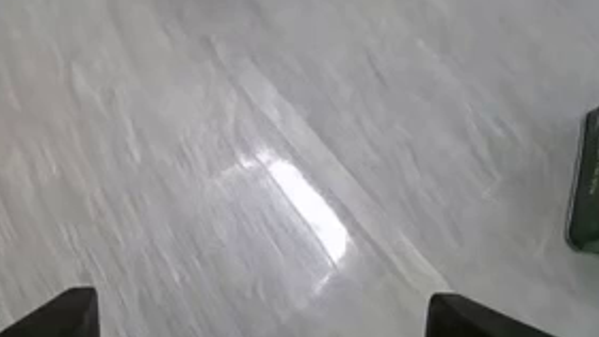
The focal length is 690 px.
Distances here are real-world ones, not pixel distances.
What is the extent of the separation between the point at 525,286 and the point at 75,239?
0.176 meters

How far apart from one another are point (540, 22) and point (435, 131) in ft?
0.217

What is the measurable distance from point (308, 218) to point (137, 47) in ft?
0.344

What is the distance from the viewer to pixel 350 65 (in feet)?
0.974

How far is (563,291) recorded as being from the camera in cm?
27.4

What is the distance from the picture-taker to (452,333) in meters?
0.099

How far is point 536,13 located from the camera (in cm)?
30.7

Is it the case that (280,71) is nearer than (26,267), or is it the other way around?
(26,267)

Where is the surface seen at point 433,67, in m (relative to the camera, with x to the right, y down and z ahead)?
(0.054, -0.042, 0.298)

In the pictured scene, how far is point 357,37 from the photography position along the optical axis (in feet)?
0.987

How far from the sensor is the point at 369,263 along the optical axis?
27.3 centimetres

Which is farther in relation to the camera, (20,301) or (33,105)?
(33,105)

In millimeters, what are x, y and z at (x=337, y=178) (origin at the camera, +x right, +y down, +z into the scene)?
(14, 4, 282)

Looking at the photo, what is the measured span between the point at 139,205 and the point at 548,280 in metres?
0.161

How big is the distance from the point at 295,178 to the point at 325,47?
5.9 cm

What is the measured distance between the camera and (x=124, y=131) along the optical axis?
0.284 meters

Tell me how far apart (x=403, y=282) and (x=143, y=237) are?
103mm

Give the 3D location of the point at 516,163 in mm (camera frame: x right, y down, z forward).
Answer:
(84, -2, 288)

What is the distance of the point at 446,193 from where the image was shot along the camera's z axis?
0.927 ft

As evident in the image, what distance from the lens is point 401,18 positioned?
30.4cm
